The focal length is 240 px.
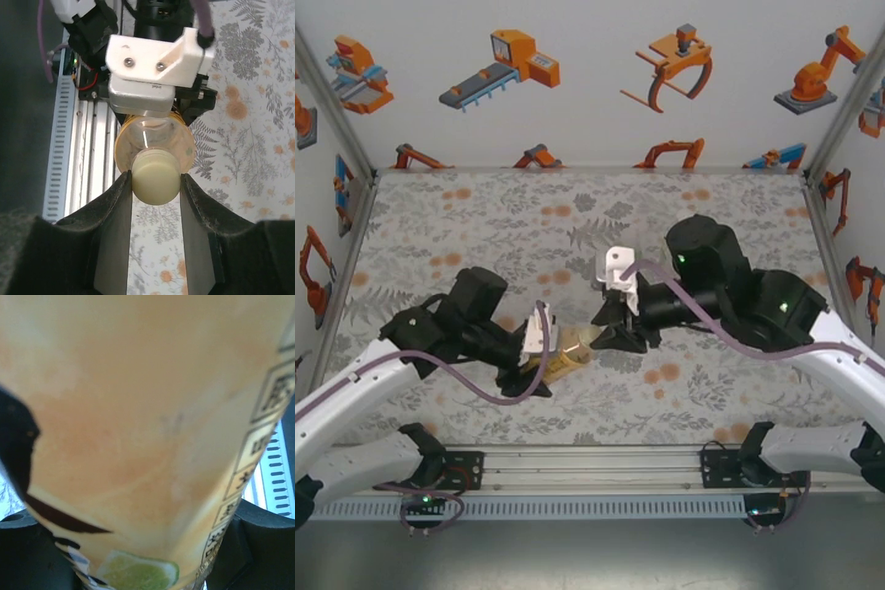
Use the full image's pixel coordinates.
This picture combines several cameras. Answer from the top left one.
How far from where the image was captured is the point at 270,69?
0.536 meters

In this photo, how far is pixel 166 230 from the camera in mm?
453

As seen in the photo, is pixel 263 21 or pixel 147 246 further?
pixel 263 21

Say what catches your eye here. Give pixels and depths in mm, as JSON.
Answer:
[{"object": "amber bottle", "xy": [152, 142], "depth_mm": 171}, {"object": "tabletop", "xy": [281, 123], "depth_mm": 502}]

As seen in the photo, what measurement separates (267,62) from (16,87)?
1.853ft

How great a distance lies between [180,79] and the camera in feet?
0.475

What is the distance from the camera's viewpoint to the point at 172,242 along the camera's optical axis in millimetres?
447

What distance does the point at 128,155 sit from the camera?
173mm

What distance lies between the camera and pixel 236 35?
560 millimetres

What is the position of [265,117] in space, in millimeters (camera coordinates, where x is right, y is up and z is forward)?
(254, 66, 507)

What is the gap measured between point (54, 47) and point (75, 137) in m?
0.225

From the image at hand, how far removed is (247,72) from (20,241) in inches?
23.06

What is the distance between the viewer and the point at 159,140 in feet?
0.563

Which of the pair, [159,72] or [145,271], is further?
[145,271]

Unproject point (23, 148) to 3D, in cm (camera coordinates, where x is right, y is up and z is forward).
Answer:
(-25.1, -0.3, 49.9)

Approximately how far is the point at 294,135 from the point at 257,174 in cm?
12.2

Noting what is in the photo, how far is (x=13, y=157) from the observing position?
495 millimetres

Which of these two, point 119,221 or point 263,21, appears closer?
point 119,221
